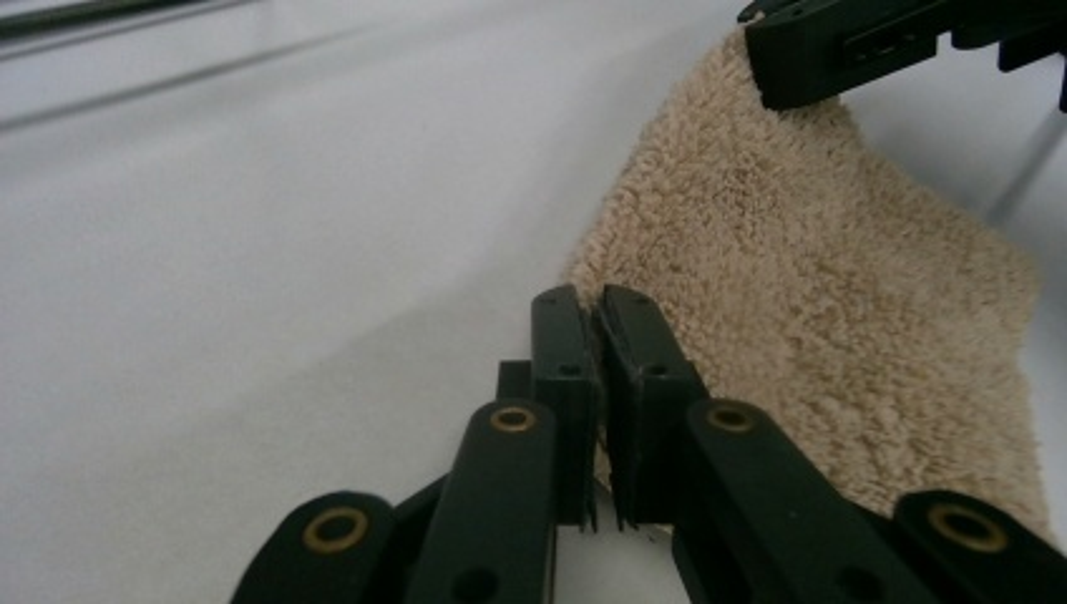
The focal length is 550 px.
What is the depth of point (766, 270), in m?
0.13
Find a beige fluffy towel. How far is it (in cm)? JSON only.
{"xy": [841, 295], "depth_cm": 13.6}
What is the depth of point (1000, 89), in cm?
25.4
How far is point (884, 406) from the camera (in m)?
0.11
